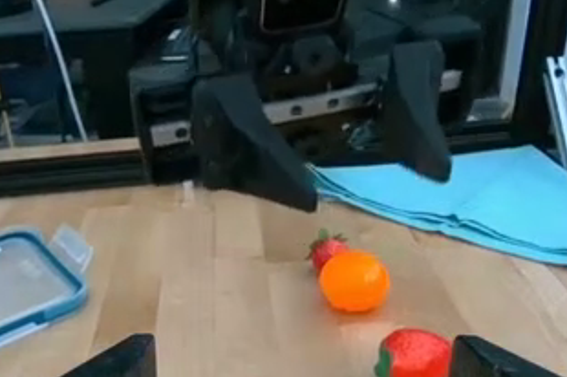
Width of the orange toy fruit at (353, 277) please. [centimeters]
5.1 cm
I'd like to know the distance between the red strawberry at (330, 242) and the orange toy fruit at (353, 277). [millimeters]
54 mm
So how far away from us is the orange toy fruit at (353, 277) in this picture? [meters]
0.450 m
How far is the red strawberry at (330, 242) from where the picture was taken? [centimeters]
49.5 cm
